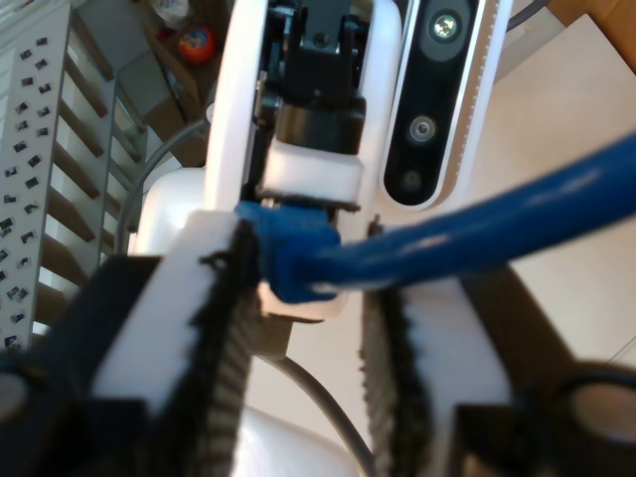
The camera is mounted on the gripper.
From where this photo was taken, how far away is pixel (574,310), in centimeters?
146

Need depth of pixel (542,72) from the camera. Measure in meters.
1.68

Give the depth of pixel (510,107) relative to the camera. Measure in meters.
1.67

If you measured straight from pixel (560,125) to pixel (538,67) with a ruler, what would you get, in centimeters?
17

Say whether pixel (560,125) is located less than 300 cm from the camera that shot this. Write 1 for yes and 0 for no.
1

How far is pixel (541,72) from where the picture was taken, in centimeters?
168

